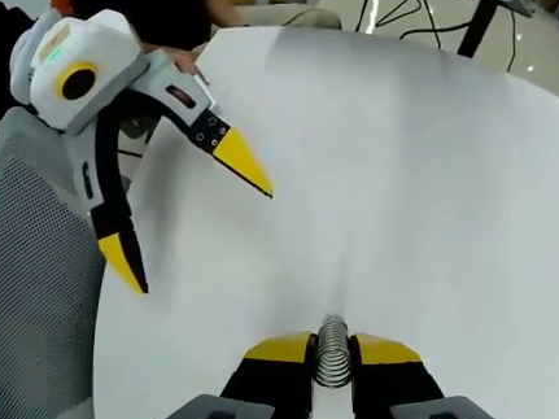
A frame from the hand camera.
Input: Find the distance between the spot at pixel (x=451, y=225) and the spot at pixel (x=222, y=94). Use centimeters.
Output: Straight line: 28.9 centimeters.
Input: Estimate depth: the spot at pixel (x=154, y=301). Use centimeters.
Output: Roughly 22.7 centimeters from the viewpoint.
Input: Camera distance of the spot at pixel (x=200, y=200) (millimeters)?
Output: Somewhere near 257 millimeters.
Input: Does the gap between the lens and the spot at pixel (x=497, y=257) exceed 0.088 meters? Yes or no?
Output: Yes
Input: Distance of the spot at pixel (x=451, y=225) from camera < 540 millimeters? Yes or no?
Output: Yes
